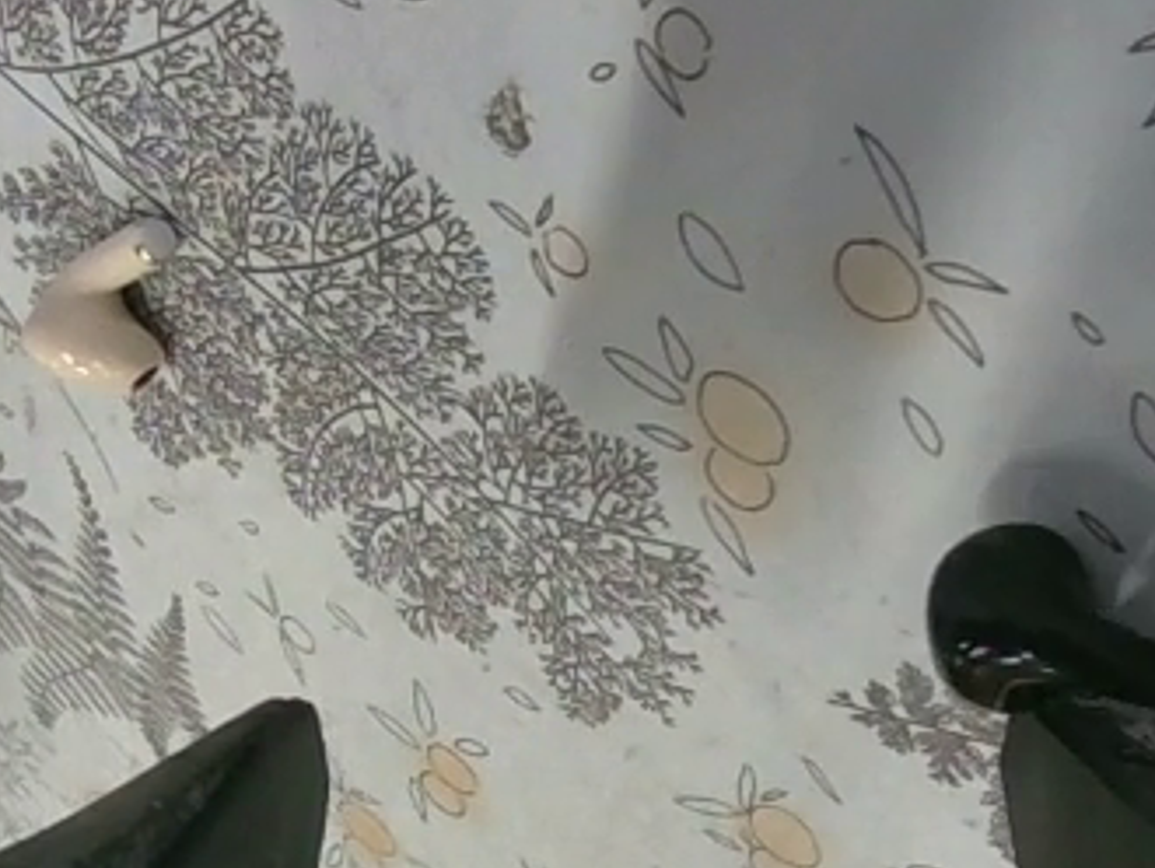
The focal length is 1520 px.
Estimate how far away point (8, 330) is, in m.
0.232
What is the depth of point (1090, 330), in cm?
12.3
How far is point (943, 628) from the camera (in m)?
0.139
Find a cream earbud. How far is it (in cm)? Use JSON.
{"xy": [85, 330], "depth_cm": 20.0}
